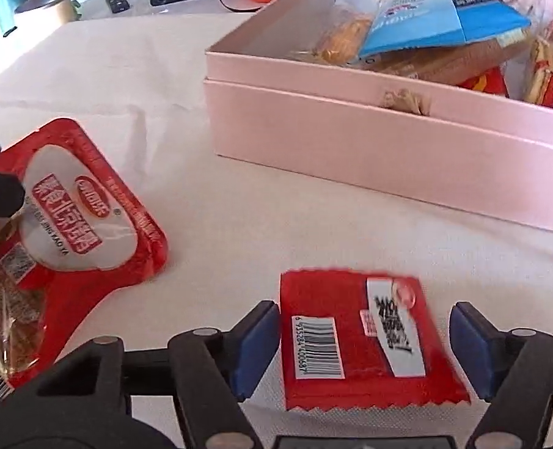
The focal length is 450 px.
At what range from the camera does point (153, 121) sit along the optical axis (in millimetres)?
304

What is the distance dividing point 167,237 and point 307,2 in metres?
0.206

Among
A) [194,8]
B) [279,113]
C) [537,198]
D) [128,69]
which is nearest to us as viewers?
[537,198]

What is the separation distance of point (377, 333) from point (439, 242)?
0.283 feet

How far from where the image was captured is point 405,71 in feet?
0.736

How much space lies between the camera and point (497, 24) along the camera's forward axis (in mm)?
200

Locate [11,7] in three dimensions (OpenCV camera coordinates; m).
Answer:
(-0.423, -0.315, 0.554)

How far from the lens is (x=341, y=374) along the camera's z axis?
125 mm

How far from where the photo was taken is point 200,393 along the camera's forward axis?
0.074 metres

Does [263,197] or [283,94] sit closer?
[283,94]

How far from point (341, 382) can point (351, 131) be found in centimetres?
12.9

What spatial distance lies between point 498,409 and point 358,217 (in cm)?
16.5

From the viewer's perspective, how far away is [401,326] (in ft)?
0.456

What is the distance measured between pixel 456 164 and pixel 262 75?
0.339 feet

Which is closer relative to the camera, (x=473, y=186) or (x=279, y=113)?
(x=473, y=186)

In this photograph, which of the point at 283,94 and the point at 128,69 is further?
the point at 128,69

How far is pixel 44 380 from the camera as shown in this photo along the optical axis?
0.075 meters

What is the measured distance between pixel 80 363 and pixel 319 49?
0.823 feet

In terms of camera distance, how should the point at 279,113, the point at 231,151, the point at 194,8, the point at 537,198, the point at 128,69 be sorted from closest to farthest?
the point at 537,198 → the point at 279,113 → the point at 231,151 → the point at 128,69 → the point at 194,8

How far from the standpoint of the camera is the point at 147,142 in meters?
0.289

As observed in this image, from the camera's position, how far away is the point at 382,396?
11.8 cm

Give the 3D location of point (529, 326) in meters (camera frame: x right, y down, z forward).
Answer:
(0.104, 0.045, 0.167)

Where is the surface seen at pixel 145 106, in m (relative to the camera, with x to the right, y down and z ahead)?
(-0.099, -0.084, 0.320)
